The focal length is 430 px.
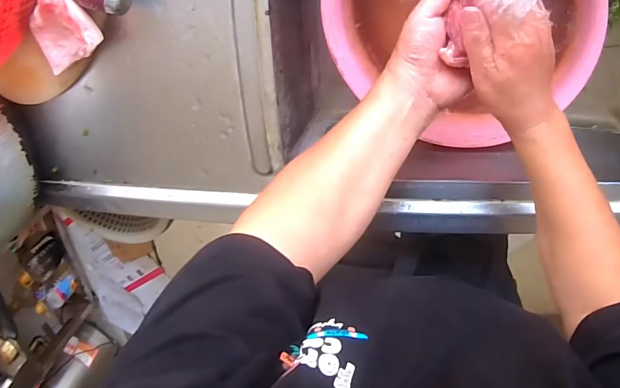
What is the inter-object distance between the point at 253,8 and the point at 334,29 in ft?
0.395

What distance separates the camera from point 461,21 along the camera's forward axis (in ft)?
1.064

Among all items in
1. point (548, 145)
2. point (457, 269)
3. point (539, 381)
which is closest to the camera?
point (539, 381)

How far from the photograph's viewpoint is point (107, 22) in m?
0.436

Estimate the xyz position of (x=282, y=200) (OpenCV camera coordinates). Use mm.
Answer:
(-23, 6, 353)

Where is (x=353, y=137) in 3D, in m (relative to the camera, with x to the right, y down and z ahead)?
(0.038, -0.049, 0.363)

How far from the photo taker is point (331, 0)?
18.20 inches

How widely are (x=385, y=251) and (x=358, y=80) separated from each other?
228 millimetres

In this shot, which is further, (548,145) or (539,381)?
(548,145)

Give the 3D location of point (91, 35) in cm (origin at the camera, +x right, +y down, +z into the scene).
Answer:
(-25.2, -16.8, 40.8)

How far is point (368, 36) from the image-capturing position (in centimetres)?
53.1

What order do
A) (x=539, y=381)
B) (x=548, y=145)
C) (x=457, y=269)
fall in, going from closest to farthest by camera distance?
(x=539, y=381), (x=548, y=145), (x=457, y=269)

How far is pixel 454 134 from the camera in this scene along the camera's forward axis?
52.4 cm

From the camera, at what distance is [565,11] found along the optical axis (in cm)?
43.7

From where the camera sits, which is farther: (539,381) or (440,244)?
(440,244)

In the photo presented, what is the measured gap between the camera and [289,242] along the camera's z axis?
0.345 meters

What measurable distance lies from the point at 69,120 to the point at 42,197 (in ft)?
0.632

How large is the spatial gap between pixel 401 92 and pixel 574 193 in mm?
178

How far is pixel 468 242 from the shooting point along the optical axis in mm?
611

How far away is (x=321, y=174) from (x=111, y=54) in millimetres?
313

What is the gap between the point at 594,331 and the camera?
289mm

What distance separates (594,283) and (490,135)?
10.02 inches
